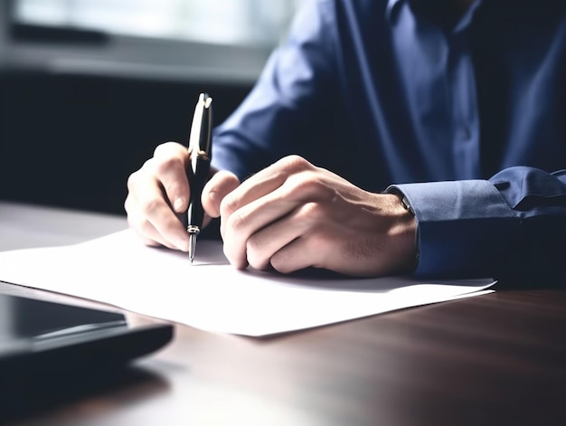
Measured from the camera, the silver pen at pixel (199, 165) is 83.6 cm away.
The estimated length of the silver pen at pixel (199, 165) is 13.5 cm.
